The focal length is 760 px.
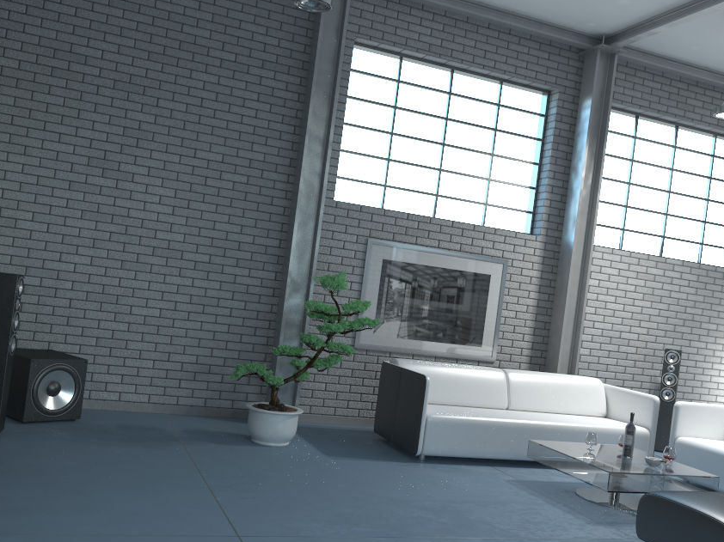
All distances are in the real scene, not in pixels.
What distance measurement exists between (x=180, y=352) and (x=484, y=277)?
297 cm

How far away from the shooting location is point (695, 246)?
861cm

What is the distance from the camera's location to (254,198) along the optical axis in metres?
6.60

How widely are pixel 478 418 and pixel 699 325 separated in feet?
12.5

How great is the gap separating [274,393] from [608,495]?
252 cm

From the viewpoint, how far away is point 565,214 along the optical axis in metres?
7.62

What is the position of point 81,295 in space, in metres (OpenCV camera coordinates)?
(-2.26, 0.20, 6.10)

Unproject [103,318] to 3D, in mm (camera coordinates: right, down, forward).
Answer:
(-2101, 385, 6163)

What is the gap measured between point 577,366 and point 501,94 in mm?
2796

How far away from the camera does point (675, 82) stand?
27.0ft

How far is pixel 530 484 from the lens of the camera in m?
5.47

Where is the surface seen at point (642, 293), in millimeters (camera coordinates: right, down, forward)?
(2974, 238, 8117)

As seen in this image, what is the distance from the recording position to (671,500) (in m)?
4.03

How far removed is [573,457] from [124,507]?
2.93m

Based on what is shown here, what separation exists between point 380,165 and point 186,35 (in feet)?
6.83

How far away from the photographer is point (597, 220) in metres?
8.13

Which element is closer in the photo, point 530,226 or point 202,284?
point 202,284

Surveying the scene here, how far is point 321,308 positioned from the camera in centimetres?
552

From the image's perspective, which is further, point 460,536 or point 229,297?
point 229,297

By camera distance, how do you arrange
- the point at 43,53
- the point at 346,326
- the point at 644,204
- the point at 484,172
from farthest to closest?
1. the point at 644,204
2. the point at 484,172
3. the point at 43,53
4. the point at 346,326

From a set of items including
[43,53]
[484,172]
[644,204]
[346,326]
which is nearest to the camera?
[346,326]

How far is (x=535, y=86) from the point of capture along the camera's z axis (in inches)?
305

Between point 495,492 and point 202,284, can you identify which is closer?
point 495,492
